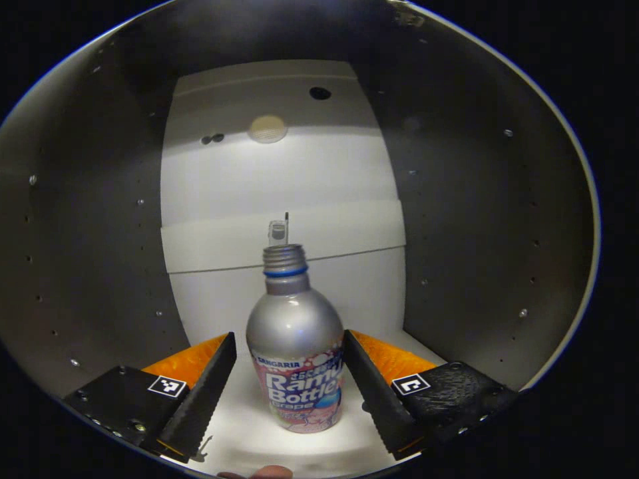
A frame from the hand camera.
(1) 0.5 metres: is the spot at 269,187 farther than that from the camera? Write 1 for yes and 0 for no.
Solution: 0
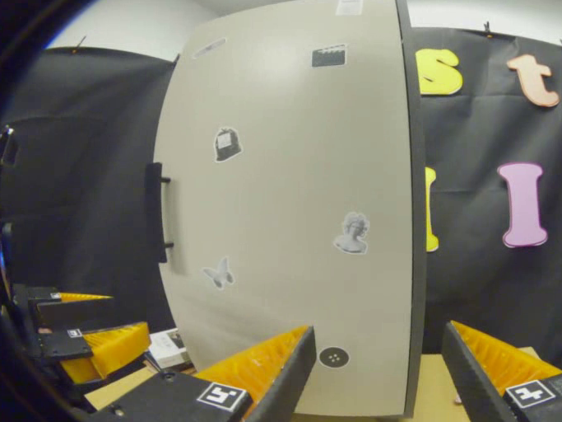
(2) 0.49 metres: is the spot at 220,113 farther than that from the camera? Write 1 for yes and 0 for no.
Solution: 0
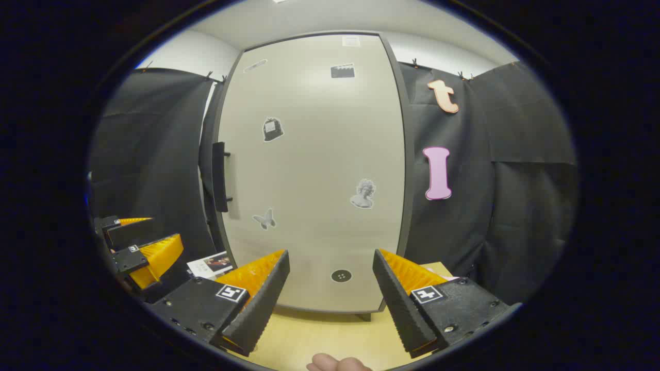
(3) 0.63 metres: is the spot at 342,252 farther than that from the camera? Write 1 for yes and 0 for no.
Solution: 0
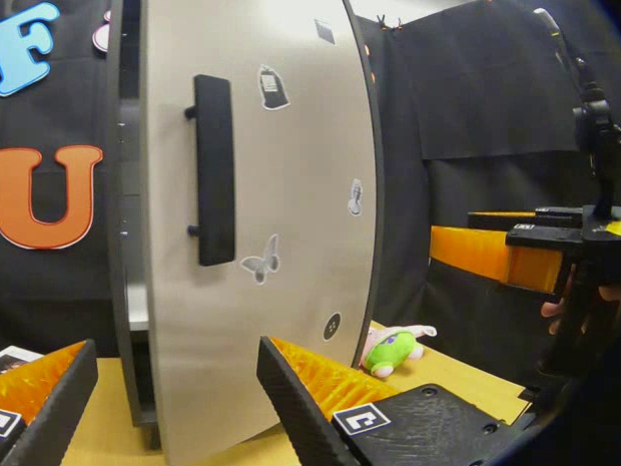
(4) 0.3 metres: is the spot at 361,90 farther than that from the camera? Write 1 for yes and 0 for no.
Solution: 1
